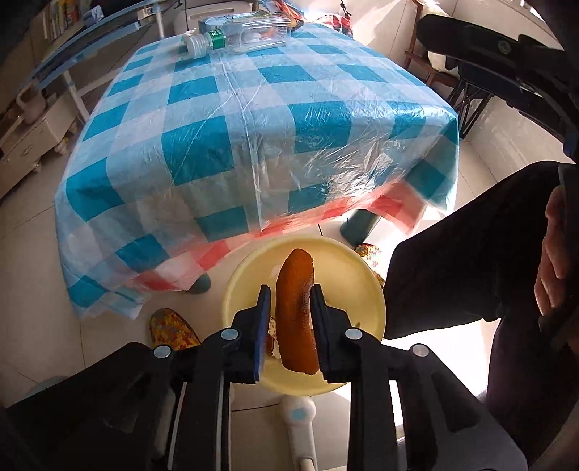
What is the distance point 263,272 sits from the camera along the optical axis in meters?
0.354

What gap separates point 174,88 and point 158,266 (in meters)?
0.227

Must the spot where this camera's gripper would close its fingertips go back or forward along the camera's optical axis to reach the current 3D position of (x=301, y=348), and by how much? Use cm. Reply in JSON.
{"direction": "back", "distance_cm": 3.2}

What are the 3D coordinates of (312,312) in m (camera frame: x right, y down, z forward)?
(0.011, 0.034, 0.095)

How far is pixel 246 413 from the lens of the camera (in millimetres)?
389

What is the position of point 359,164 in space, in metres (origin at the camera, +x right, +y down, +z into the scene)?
(0.082, -0.082, 0.241)

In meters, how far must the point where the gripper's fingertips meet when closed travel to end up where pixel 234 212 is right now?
0.137

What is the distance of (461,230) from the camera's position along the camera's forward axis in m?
0.246

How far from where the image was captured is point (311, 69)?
0.225 metres

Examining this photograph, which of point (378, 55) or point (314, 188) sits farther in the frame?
point (378, 55)

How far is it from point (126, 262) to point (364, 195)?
0.353m

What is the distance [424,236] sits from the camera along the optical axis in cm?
32.0

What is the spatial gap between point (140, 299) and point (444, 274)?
520mm

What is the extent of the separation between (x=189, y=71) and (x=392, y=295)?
473 millimetres

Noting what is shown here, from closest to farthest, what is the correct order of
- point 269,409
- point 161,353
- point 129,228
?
point 161,353
point 129,228
point 269,409

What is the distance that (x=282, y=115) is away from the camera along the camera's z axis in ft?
0.544

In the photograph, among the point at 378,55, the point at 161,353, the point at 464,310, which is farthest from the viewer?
the point at 378,55

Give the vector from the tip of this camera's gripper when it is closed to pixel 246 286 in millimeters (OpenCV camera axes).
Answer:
(-62, 41, 189)

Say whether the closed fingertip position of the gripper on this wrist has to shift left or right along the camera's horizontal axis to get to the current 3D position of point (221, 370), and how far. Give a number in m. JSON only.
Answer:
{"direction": "left", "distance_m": 0.020}

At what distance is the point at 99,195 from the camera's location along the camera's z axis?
143 millimetres

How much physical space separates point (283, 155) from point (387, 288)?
1.005 ft

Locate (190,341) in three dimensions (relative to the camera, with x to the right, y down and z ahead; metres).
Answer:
(-0.203, 0.222, 0.395)

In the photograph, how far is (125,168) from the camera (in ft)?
0.460

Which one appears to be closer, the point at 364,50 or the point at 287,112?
the point at 287,112

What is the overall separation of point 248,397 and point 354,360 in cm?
48.9

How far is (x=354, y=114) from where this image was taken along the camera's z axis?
178mm

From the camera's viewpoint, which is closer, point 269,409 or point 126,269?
point 126,269
